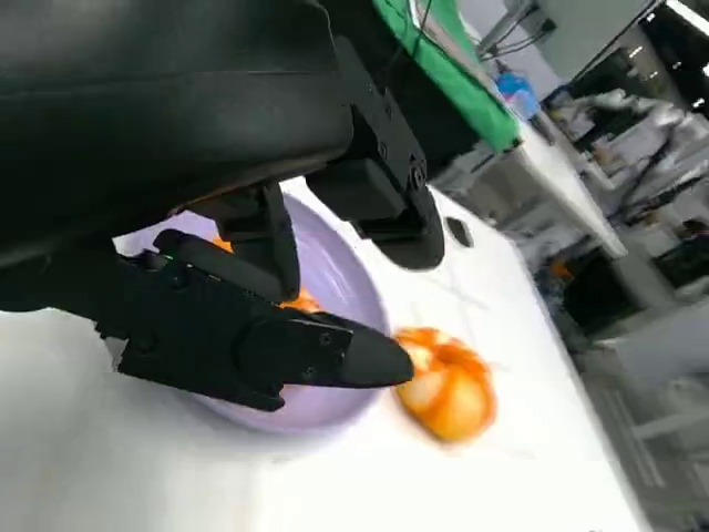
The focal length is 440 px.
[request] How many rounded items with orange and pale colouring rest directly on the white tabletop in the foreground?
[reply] There is one such item on the tabletop.
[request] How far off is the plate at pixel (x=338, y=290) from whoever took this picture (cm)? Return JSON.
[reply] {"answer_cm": 36.9}
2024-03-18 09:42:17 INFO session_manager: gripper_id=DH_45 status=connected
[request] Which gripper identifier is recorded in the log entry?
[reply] The recorded gripper identifier is DH_45.
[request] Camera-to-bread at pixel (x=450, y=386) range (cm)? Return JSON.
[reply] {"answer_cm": 34.1}
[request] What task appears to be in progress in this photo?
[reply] A gripper appears to be moving orange items into or out of a purple dish.
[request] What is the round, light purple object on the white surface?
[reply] A plate or shallow bowl
